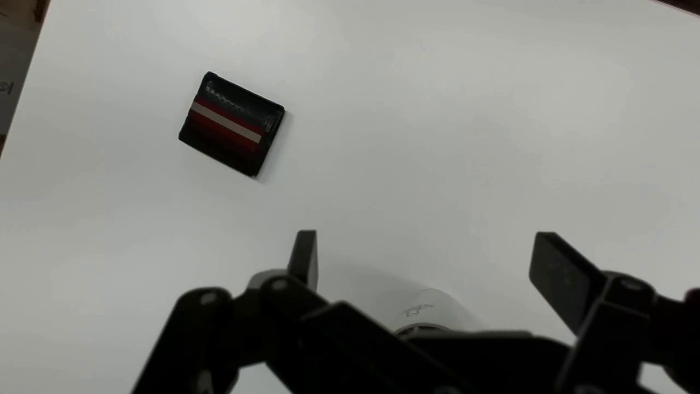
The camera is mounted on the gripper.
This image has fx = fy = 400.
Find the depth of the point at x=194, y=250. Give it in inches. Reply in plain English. Measured from the camera, the point at x=194, y=250 is 19.9 inches away.
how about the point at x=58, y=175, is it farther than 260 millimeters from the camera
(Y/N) Y
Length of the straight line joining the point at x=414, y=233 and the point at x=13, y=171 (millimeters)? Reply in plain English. The real-world distance between the point at x=414, y=233 and the point at x=13, y=171 is approximately 557 millimeters.
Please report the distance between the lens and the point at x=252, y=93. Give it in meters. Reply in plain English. The point at x=252, y=93 sits 0.462 meters from the camera.
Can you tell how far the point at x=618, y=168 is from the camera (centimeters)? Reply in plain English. The depth of the point at x=618, y=168 is 39.6 centimeters.
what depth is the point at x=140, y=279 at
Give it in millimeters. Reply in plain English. The point at x=140, y=279 is at a depth of 525 millimeters.
